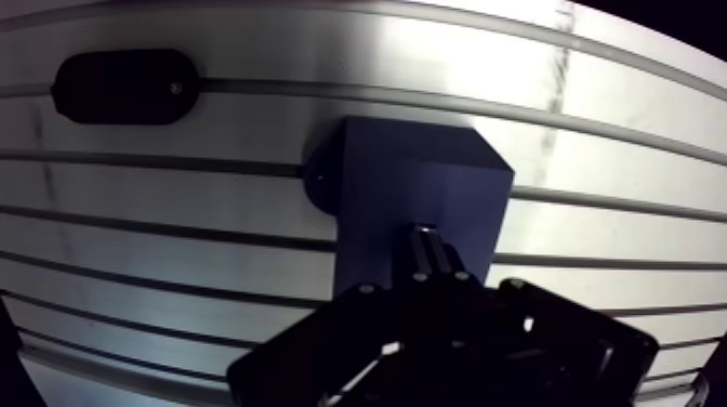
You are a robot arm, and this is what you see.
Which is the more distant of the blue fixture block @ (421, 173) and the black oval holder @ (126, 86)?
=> the black oval holder
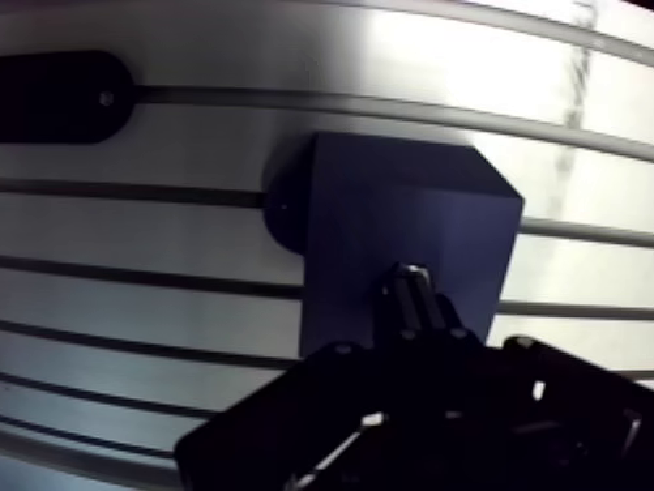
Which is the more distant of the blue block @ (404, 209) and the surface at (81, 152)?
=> the surface at (81, 152)
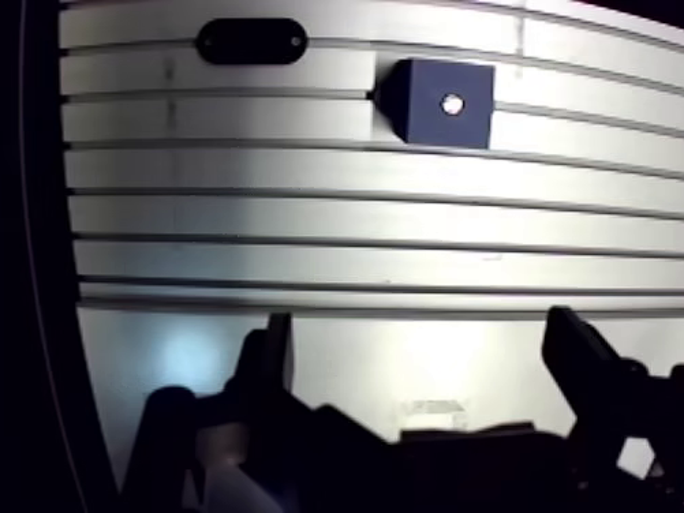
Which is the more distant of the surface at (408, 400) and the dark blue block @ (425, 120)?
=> the surface at (408, 400)
